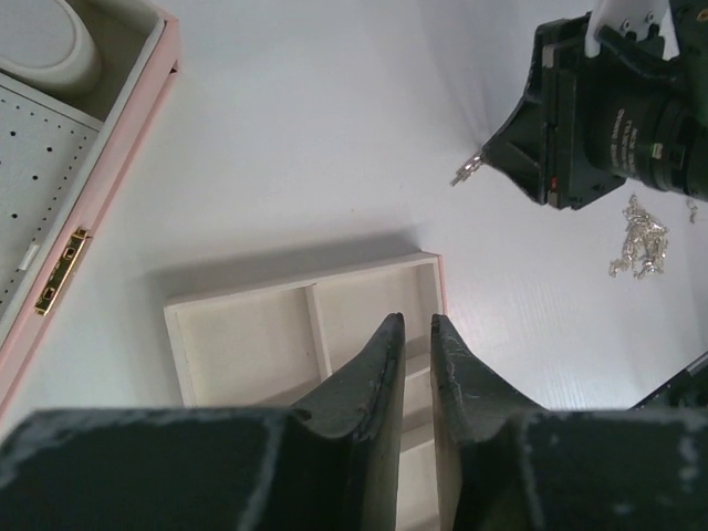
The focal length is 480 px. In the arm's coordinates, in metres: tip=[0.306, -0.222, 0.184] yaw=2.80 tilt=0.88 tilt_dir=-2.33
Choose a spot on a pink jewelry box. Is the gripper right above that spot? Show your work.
Pink jewelry box: pixel (92, 176)
Spot straight below the gripper: (303, 274)
Error right in the picture ≈ -0.097 m
Error up in the picture ≈ 0.051 m
Picture right, in the arm's axes = (cos(yaw), sin(yaw)) = (cos(2.80), sin(2.80)) = (-0.942, 0.335)
Picture up, in the arm's axes = (-sin(yaw), cos(yaw)) = (-0.335, -0.942)
Move = error right · picture right + error up · picture up = -0.097 · (-0.942, 0.335) + 0.051 · (-0.335, -0.942) = (0.074, -0.081) m
Target = tip + move = (0.306, -0.222) + (0.074, -0.081) = (0.380, -0.303) m
Length of the move = √(0.074² + (-0.081)²) = 0.110 m
Lined up (within 0.02 m)? 0.110 ≥ 0.02, so no
